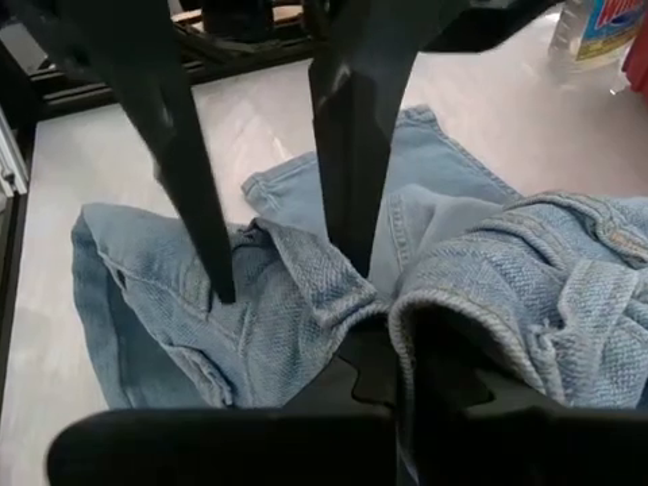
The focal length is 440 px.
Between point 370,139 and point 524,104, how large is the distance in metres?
0.429

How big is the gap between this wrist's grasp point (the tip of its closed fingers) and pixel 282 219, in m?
0.302

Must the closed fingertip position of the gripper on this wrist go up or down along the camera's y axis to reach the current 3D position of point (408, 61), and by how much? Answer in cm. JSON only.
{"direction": "up", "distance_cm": 6.7}

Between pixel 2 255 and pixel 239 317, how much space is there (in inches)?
14.78

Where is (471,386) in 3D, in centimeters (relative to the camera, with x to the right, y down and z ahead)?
(2.2, 2.1, 6.2)

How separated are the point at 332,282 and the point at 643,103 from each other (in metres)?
0.504

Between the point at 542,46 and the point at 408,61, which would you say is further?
the point at 542,46

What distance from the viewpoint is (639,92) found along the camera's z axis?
1.438 ft

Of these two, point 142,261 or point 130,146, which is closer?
point 142,261

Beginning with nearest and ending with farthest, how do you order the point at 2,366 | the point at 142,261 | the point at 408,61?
the point at 408,61 < the point at 142,261 < the point at 2,366

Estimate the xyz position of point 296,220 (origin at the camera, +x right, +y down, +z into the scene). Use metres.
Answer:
(-0.024, -0.020, 0.397)

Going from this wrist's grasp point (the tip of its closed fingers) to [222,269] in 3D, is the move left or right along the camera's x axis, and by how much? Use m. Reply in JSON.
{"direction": "left", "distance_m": 0.047}

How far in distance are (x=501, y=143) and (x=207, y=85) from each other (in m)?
0.345

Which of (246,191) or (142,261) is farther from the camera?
(246,191)

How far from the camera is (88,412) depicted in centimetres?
32.9

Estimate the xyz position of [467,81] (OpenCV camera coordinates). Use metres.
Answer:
(0.167, -0.187, 0.496)

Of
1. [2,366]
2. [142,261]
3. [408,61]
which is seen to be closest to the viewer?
[408,61]

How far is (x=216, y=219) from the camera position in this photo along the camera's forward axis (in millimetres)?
111

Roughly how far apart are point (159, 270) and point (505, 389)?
0.453 feet

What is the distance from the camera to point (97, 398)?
13.16 inches

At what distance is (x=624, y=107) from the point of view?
447 mm

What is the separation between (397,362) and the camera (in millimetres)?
74

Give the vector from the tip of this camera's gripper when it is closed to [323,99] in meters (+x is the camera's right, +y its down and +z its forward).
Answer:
(-0.018, -0.063, 0.026)

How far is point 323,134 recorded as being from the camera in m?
0.133

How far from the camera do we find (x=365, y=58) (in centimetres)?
10.9

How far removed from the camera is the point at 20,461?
1.032 ft

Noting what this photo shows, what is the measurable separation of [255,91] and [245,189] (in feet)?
0.508
